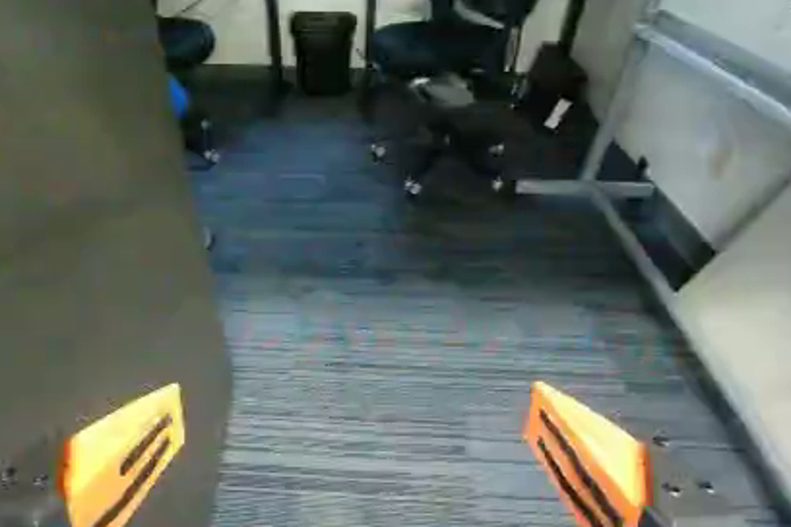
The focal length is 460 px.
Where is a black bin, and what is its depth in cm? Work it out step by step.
Position in the image: (320, 31)
Endpoints: (295, 53), (349, 53)
Span in pixels = 349 - 295 = 54 px
Actual span ≈ 30.7 cm
Distance from the camera = focal length × actual span / span in pixels = 460 × 30.7 / 54 = 261.5 cm
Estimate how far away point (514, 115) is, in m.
2.576
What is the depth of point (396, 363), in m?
1.272
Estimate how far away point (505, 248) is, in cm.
165.4
